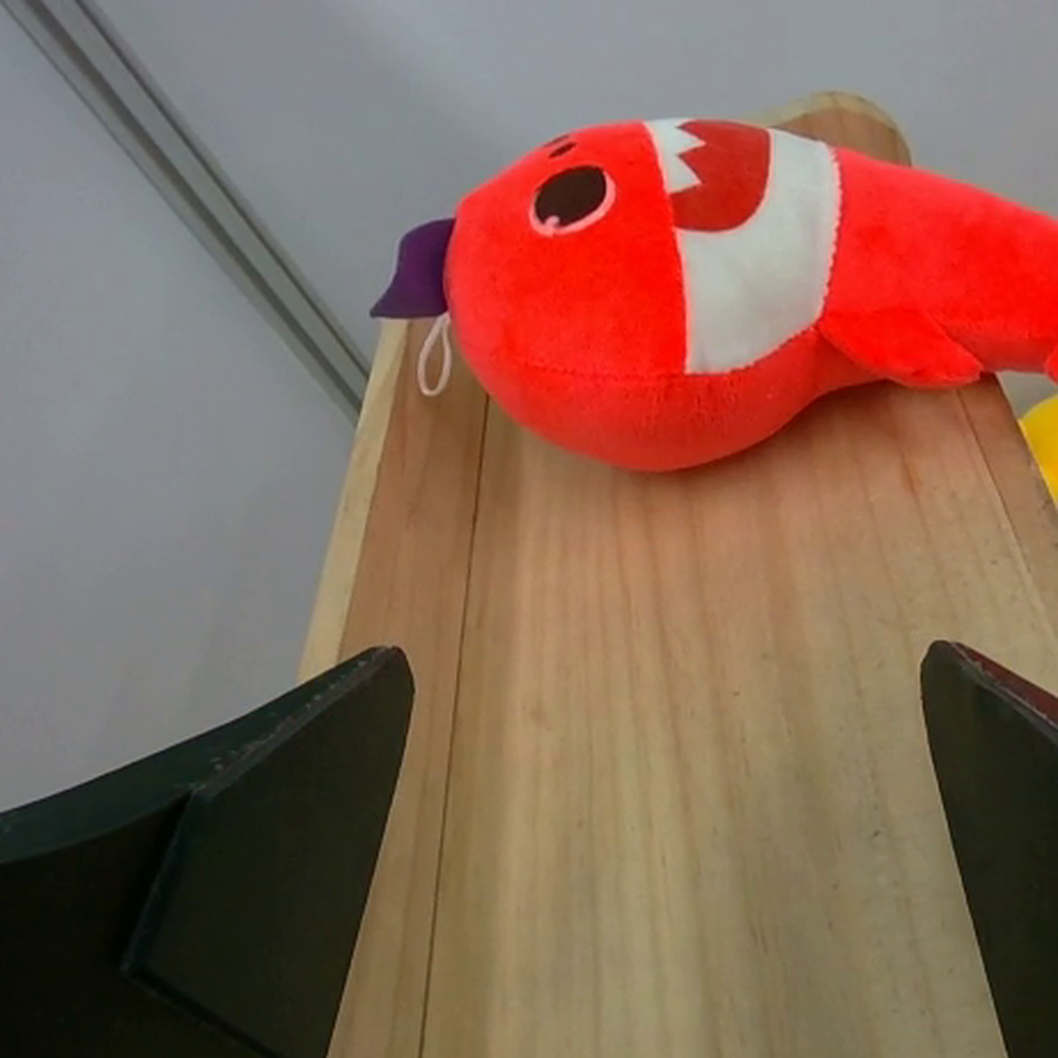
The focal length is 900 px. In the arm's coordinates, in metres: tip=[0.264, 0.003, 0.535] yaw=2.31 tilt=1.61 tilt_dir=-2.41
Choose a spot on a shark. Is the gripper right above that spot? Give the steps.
Shark: pixel (714, 255)
Spot straight below the gripper: (793, 878)
Offset right in the image ≈ 0.013 m, after correcting for the viewing angle (in raw pixels, the point is left of the landing spot)
Offset up in the image ≈ 0.127 m
Image right, in the arm's axes = (cos(yaw), sin(yaw)) = (cos(2.31), sin(2.31)) = (-0.674, 0.739)
Image up, in the arm's axes = (-sin(yaw), cos(yaw)) = (-0.739, -0.674)
Move = offset right × image right + offset up × image up = 0.013 × (-0.674, 0.739) + 0.127 × (-0.739, -0.674) = (-0.103, -0.076) m
Goal = tip + move = (0.264, 0.003) + (-0.103, -0.076) = (0.161, -0.073) m
Length of the move = √((-0.103)² + (-0.076)²) = 0.128 m
Lined up (within 0.02 m)? 0.128 ≥ 0.02, so no
